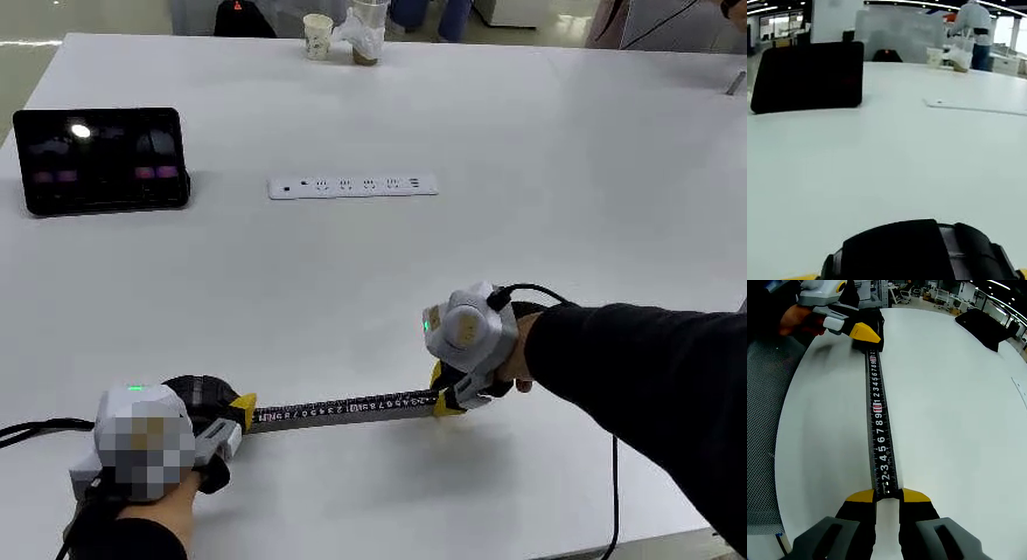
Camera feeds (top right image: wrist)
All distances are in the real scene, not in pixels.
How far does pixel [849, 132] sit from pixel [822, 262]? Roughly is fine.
219 mm
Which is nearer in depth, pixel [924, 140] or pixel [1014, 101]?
pixel [924, 140]
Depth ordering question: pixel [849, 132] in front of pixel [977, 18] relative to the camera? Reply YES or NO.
YES
